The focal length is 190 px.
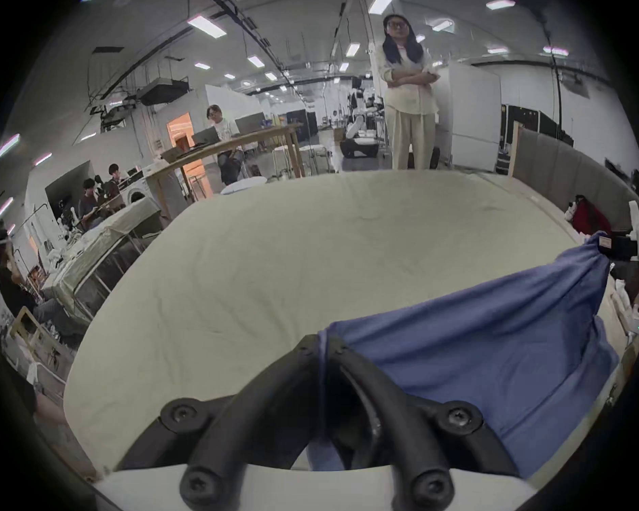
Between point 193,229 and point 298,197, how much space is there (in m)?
0.418

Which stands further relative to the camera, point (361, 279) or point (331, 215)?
point (331, 215)

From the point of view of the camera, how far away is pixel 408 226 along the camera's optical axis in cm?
45.0

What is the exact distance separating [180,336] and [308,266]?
0.933 feet

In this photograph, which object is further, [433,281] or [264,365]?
[433,281]

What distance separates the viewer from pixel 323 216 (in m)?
0.540

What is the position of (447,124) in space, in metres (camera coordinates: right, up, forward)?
(2.009, 2.055, 2.126)

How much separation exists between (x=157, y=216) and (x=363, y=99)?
345.3 cm

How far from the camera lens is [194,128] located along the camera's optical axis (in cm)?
459.2

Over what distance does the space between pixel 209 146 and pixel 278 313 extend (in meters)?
1.908

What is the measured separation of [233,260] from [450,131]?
3.388m

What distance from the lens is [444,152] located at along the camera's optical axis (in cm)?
246.0

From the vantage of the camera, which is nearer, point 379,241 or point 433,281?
point 433,281

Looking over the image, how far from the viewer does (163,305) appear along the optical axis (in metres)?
0.337

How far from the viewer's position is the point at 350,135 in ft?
10.163

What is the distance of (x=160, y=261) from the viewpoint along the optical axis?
49.2 cm

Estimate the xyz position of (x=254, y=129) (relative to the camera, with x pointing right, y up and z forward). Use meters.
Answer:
(-0.635, 1.226, 1.555)

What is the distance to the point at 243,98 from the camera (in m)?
5.289

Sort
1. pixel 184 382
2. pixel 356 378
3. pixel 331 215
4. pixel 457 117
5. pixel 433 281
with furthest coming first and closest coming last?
pixel 457 117
pixel 331 215
pixel 433 281
pixel 184 382
pixel 356 378

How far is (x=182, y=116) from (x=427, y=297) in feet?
25.529

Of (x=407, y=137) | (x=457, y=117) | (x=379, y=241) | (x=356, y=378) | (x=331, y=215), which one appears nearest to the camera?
(x=356, y=378)

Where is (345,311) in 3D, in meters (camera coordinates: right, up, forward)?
(0.041, -0.086, 0.290)

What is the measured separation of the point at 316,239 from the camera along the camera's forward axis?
1.492 ft
